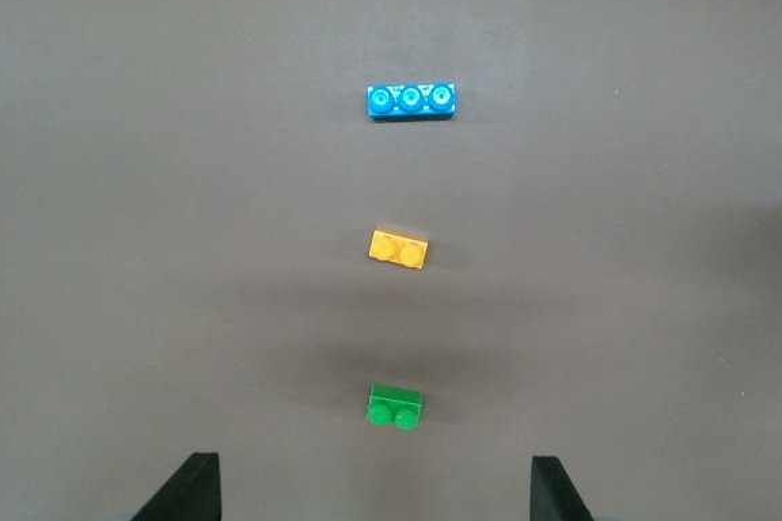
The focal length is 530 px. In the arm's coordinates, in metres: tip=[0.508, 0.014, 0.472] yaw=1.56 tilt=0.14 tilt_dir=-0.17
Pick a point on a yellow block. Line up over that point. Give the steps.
Yellow block: pixel (390, 247)
Where the gripper would land: (411, 229)
Error right in the image ≈ -0.024 m
Error up in the image ≈ -0.014 m
Image right, in the arm's axes = (cos(yaw), sin(yaw)) = (cos(1.56), sin(1.56)) = (0.011, 1.000)
Image up, in the arm's axes = (-sin(yaw), cos(yaw)) = (-1.000, 0.011)
Move = error right * image right + error up * image up = -0.024 * (0.011, 1.000) + (-0.014) * (-1.000, 0.011) = (0.014, -0.024) m
Goal = tip + move = (0.508, 0.014) + (0.014, -0.024) = (0.522, -0.010) m
Distance to move = sqrt(0.014^2 + (-0.024)^2) = 0.028 m
Lined up to begin with (within 0.02 m)? 0.028 >= 0.02, so no
